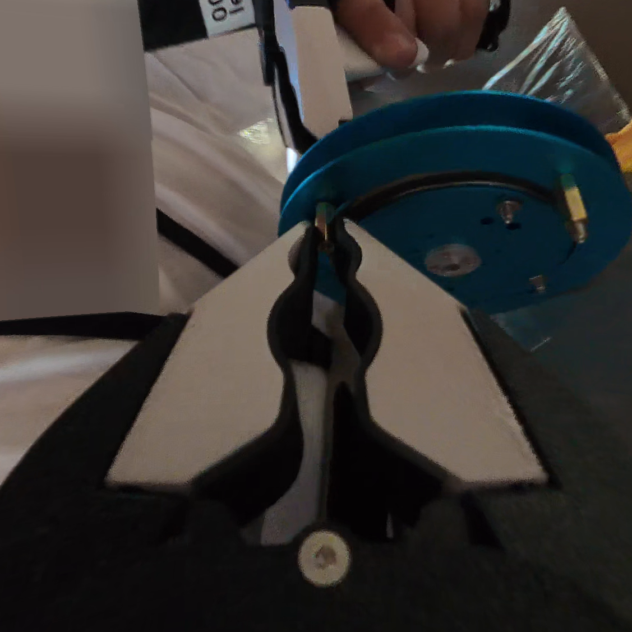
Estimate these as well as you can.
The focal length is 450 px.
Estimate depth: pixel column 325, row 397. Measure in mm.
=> 320 mm
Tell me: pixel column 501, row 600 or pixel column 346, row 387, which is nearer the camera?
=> Pixel column 501, row 600
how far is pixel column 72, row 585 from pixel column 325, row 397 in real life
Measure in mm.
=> 266 mm
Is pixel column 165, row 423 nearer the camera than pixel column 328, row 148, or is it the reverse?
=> Pixel column 165, row 423
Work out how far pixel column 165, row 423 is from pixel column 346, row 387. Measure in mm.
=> 235 mm
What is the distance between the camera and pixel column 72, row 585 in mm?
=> 57 mm
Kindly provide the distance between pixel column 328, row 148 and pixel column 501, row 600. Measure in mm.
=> 118 mm
